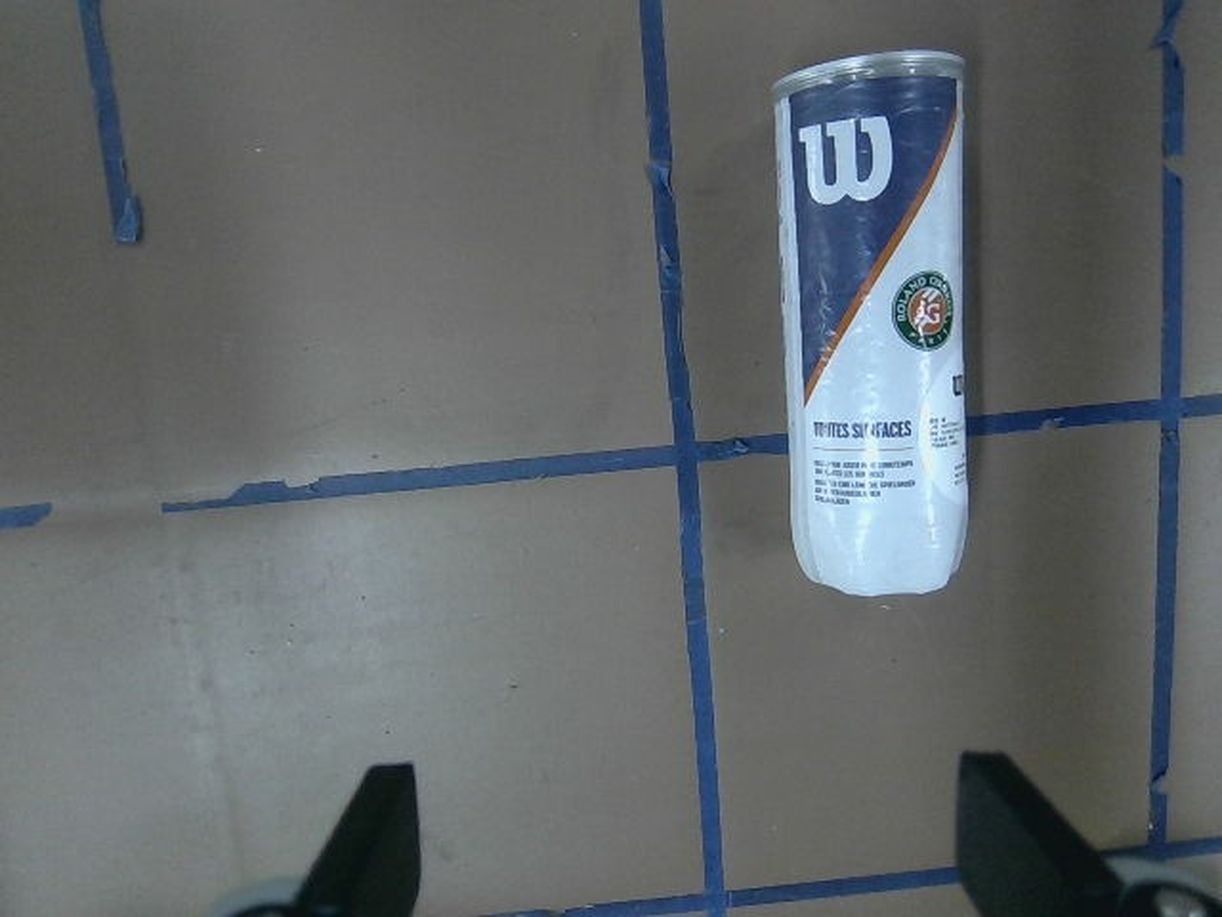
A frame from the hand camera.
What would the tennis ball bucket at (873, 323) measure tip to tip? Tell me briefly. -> About 0.212 m, I think.
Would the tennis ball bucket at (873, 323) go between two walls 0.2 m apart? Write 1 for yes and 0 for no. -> 1
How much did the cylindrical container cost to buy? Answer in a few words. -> Can't tell from the photo.
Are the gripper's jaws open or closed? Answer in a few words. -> Open, with jaws apart.
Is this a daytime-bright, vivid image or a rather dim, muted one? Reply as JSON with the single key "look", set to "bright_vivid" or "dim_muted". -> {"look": "dim_muted"}
